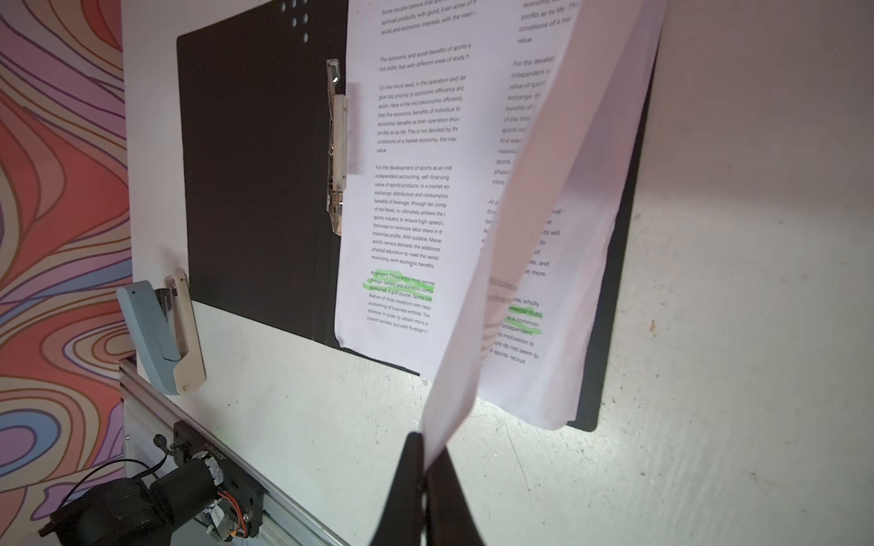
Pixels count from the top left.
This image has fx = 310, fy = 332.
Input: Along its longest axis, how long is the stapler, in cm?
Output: 13.9
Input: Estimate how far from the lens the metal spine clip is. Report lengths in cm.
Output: 24.4
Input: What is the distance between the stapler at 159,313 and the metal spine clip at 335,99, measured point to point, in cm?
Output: 35.5
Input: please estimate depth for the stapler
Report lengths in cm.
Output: 39.3
